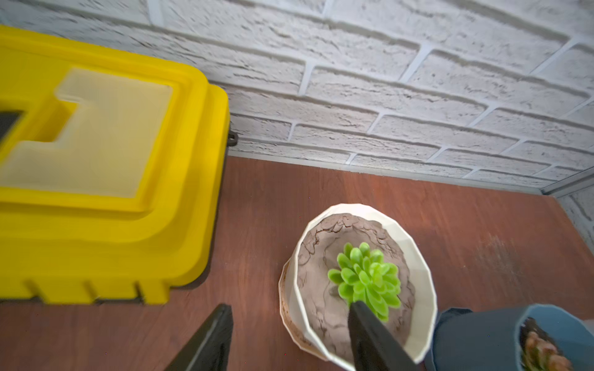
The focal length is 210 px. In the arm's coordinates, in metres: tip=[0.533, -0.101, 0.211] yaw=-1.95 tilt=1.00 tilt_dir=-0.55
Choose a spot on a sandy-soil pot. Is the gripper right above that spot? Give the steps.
Sandy-soil pot: at (426, 298)
Where the gripper would land: (252, 314)
Error right in the image: about 0.161 m
Error up in the image: about 0.011 m
Image right, in the arm's axes = (cos(yaw), sin(yaw)) = (cos(-1.95), sin(-1.95)) = (-0.370, -0.929)
Image up, in the arm's axes = (-sin(yaw), cos(yaw)) = (0.929, -0.370)
Move = error right * image right + error up * image up = 0.161 * (-0.370, -0.929) + 0.011 * (0.929, -0.370) = (-0.049, -0.154) m
Target = tip + move = (0.533, -0.101) + (-0.049, -0.154) = (0.484, -0.255) m
Distance to move = sqrt((-0.049)^2 + (-0.154)^2) = 0.162 m
Lined up (within 0.02 m)? 0.162 >= 0.02, so no
